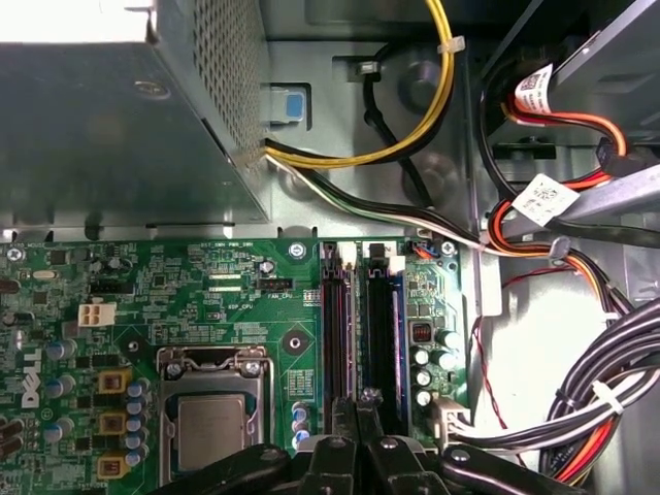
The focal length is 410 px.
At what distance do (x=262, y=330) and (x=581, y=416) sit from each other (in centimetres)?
13.2

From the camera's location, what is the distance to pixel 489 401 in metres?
0.20

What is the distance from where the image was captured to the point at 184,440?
180 mm

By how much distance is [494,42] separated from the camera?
0.706 ft

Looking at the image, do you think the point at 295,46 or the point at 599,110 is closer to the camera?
the point at 599,110

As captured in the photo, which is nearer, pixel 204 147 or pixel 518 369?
pixel 204 147

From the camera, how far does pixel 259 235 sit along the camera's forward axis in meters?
0.20

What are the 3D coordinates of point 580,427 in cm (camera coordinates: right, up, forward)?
(8.8, -6.1, 14.1)

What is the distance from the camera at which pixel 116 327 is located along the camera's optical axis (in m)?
0.19

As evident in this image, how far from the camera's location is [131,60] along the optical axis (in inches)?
2.41

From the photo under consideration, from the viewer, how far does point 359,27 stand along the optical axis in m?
0.21

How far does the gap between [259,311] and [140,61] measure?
144 mm

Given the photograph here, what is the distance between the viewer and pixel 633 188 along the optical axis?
0.10 metres

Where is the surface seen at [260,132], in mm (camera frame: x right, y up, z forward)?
(-29, 51, 172)

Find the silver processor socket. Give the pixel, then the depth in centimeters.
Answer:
(212,428), 18.2 centimeters

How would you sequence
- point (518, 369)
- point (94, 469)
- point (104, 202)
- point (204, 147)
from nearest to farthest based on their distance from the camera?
point (204, 147)
point (104, 202)
point (94, 469)
point (518, 369)

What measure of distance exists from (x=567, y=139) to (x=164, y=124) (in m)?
0.20

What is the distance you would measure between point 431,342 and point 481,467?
0.312ft
